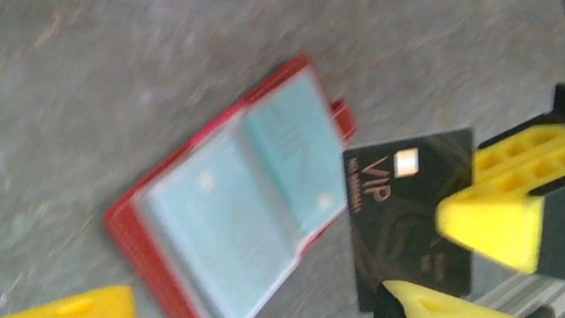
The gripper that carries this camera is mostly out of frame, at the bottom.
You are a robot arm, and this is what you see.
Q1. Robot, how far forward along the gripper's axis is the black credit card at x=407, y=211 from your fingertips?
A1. 9.0 cm.

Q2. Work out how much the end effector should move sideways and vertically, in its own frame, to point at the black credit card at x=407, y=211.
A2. Right by 6.4 cm / down by 3.9 cm.

